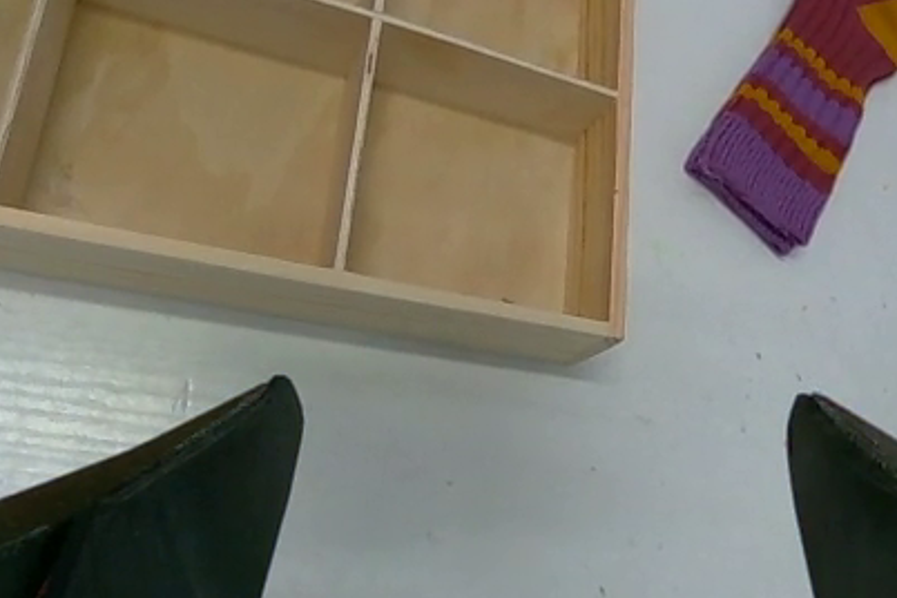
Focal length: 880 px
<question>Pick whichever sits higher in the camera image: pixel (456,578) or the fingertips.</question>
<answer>In the camera image, the fingertips appear higher than pixel (456,578).</answer>
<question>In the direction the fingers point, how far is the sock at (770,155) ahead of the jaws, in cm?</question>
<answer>27.3 centimeters or so.</answer>
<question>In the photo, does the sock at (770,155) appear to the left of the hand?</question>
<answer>no</answer>
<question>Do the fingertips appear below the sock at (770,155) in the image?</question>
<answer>Yes.</answer>
